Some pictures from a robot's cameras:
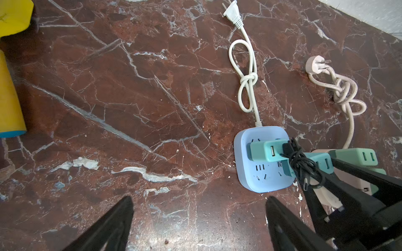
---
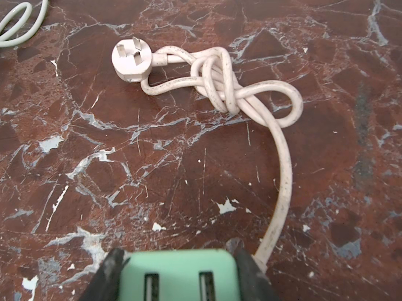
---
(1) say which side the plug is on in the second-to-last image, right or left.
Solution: Right.
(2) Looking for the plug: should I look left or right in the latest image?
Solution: Left.
